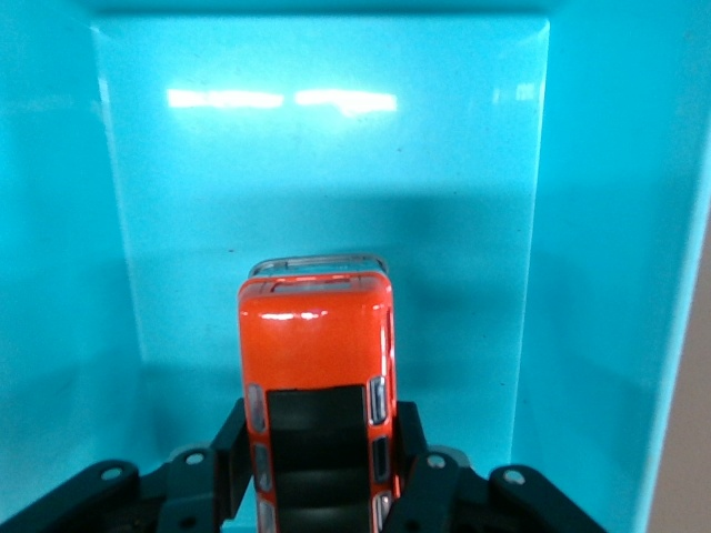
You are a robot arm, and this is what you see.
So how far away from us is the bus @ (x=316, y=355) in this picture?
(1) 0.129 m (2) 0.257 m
(1) 0.129 m

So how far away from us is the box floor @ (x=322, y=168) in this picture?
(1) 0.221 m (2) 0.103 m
(1) 0.221 m

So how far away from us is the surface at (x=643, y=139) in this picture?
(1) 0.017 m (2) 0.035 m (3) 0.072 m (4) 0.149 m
(4) 0.149 m

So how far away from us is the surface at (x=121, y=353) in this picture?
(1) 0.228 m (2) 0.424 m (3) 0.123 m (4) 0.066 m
(1) 0.228 m

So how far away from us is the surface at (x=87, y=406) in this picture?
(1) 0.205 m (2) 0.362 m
(1) 0.205 m

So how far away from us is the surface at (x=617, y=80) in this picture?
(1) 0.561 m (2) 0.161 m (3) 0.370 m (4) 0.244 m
(2) 0.161 m

